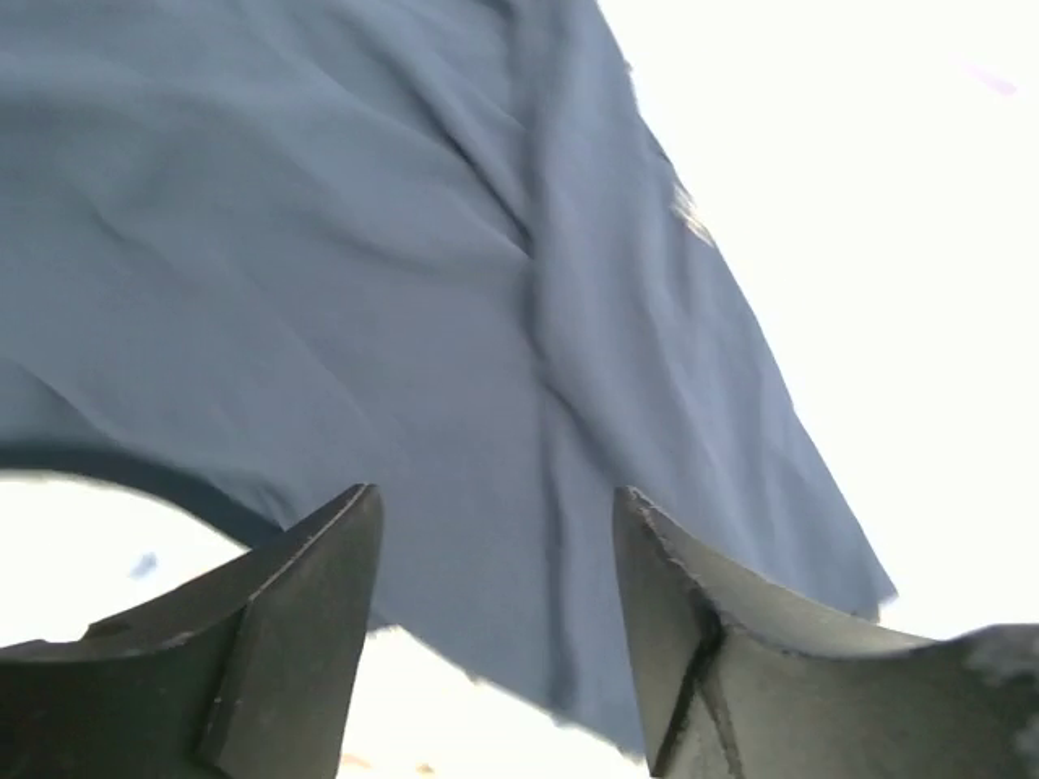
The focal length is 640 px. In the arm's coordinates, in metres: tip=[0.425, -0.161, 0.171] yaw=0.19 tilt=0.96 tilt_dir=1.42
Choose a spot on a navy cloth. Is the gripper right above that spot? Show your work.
Navy cloth: pixel (330, 244)
Where the gripper would land: (358, 459)
Gap right in the image: about -0.016 m
Gap up in the image: about 0.098 m
Image right, in the arm's axes = (cos(yaw), sin(yaw)) = (cos(0.19), sin(0.19)) = (0.982, 0.189)
Image up, in the arm's axes = (-sin(yaw), cos(yaw)) = (-0.189, 0.982)
Move = gap right * image right + gap up * image up = -0.016 * (0.982, 0.189) + 0.098 * (-0.189, 0.982) = (-0.034, 0.093) m
Target = tip + move = (0.425, -0.161) + (-0.034, 0.093) = (0.391, -0.068) m
Distance to move = sqrt((-0.034)^2 + 0.093^2) = 0.099 m
Lined up (within 0.02 m)? 0.099 >= 0.02, so no
